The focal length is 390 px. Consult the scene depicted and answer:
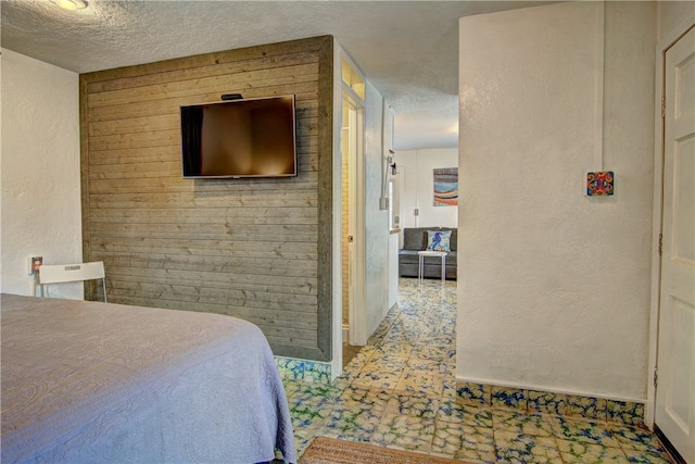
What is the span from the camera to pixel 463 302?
7.99 ft

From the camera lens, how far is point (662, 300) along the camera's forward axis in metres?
2.04

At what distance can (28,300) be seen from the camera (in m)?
2.01

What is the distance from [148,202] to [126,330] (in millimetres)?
1902

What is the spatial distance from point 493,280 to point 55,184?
341 cm

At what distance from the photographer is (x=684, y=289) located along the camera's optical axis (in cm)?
183

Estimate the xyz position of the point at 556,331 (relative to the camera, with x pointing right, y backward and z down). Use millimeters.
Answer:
(1222, -2271, 584)

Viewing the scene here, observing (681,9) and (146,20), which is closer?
(681,9)

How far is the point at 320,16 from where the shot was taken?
2.34 metres

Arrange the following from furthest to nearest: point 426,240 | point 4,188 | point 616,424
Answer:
point 426,240, point 4,188, point 616,424

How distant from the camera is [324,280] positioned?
2.68 m

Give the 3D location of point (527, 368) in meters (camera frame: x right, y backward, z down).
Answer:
(1.08, -2.33, 0.82)

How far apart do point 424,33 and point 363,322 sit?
240 cm

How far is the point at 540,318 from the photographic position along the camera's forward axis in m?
2.29

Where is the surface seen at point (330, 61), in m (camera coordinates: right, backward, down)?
(-0.11, -2.61, -1.14)

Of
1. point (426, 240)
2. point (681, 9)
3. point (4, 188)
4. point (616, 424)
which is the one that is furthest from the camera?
point (426, 240)

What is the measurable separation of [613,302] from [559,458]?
0.89 m

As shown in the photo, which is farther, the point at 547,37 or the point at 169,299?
the point at 169,299

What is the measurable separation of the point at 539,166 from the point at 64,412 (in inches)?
93.6

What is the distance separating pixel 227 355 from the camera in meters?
1.46

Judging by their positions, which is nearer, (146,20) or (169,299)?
(146,20)

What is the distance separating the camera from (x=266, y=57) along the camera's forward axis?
2.75 metres

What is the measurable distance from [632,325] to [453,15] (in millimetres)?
2055
